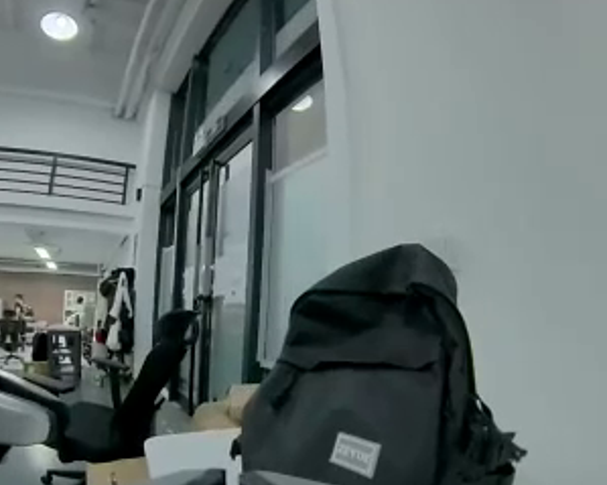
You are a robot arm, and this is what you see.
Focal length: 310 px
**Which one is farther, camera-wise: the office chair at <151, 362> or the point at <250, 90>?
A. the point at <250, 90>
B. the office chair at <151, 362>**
A

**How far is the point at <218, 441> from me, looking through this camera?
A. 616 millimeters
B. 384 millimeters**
A

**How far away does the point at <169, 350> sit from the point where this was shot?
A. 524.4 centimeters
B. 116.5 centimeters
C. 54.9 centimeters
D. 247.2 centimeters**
B

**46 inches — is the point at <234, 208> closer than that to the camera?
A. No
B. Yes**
A

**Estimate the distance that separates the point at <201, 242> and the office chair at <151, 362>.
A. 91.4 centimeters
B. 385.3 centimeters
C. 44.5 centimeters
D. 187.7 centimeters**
D

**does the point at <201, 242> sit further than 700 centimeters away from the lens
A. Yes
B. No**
B

